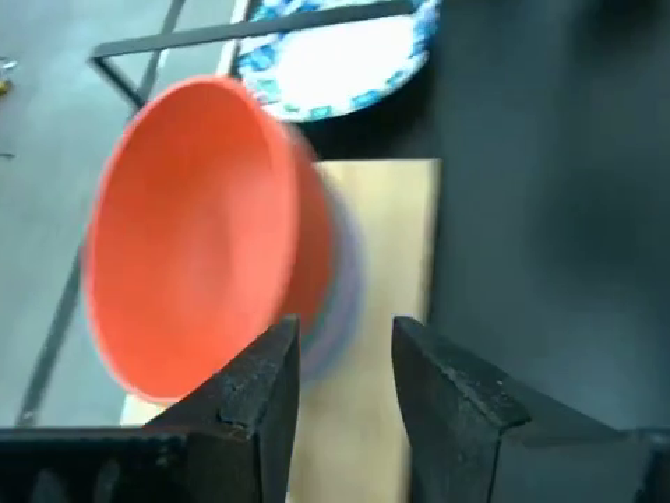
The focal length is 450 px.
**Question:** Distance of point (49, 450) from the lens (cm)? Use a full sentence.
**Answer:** Measured from the camera, point (49, 450) is 3 centimetres away.

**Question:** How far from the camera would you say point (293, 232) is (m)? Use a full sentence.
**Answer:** In camera coordinates, point (293, 232) has a depth of 0.19 metres.

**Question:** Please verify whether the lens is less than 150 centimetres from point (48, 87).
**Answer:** No

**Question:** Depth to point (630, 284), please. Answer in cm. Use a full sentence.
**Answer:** From where the picture was taken, point (630, 284) is about 30 centimetres away.

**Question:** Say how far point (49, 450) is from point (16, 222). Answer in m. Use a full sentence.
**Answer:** Point (16, 222) lies at a distance from point (49, 450) of about 2.17 metres.

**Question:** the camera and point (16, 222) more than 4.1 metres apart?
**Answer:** No

